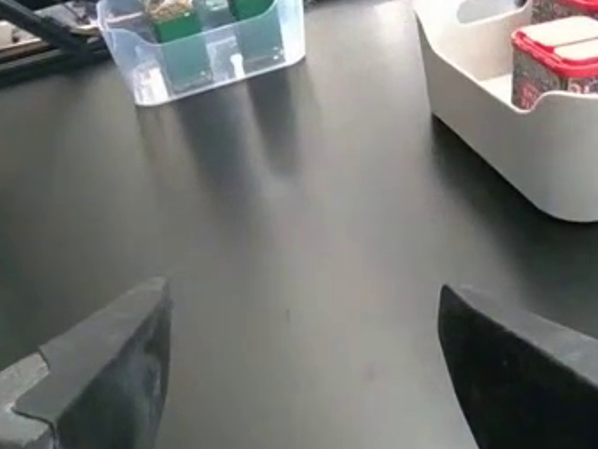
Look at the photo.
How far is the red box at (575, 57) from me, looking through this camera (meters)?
0.286 meters

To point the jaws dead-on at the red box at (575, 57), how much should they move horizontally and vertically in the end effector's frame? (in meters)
0.150 meters to the right, 0.024 meters up

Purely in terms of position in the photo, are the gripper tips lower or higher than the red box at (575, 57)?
lower

